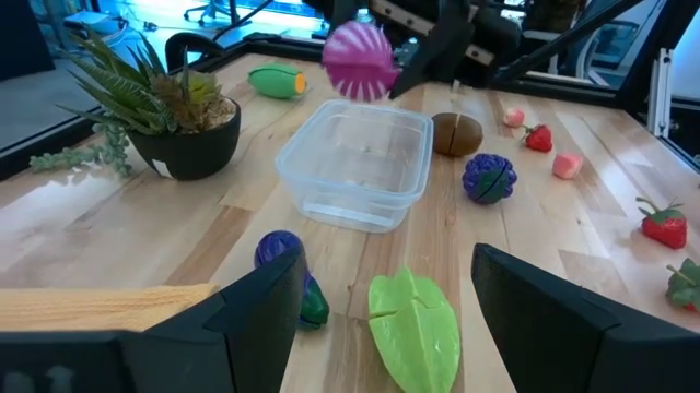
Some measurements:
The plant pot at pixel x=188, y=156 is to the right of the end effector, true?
No
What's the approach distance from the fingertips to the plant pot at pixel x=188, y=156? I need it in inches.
Approx. 8.3 inches.
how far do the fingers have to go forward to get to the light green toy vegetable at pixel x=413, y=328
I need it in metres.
Approximately 0.057 metres.
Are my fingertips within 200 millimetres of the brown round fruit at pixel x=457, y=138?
No
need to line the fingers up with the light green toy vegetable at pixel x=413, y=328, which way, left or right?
Confirmed: right.
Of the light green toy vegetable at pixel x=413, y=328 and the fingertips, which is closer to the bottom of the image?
The light green toy vegetable at pixel x=413, y=328 is nearer the bottom of the image than the fingertips.
